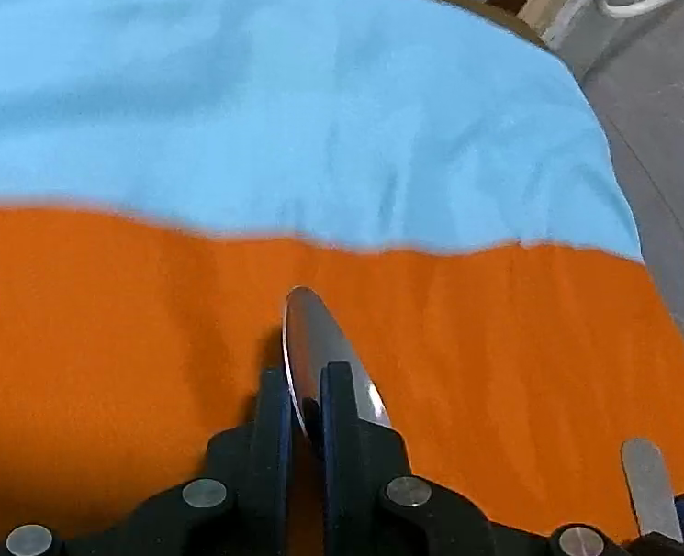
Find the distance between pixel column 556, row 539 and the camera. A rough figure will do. Approximately 3 in.
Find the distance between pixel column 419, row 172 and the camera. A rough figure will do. Approximately 9 in.
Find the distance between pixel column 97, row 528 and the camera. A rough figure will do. Approximately 4 in.
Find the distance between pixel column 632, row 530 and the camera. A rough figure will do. Approximately 6 in.
